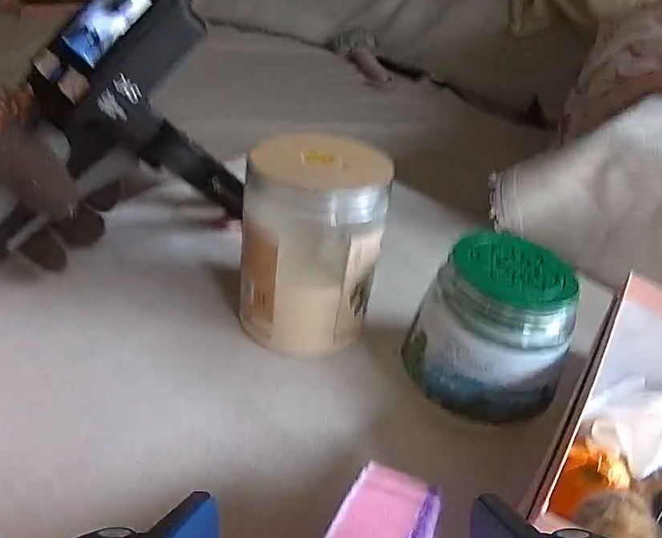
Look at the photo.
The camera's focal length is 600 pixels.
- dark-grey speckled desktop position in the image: not in this picture
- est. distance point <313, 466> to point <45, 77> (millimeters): 244
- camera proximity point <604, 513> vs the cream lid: point <604, 513>
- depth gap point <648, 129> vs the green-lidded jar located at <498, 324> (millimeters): 118
